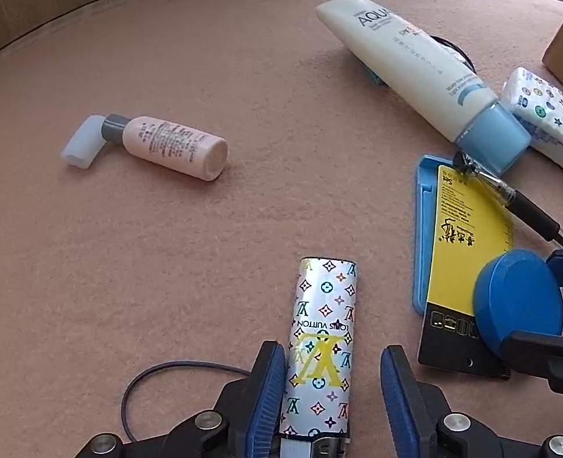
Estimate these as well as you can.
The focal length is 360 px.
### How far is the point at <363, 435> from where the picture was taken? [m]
0.114

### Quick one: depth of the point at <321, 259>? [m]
0.135

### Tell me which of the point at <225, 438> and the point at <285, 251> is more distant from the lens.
point at <285, 251>

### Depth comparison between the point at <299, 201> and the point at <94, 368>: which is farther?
point at <299, 201>

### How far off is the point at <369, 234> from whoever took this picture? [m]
0.151

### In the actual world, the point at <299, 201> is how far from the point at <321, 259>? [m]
0.035

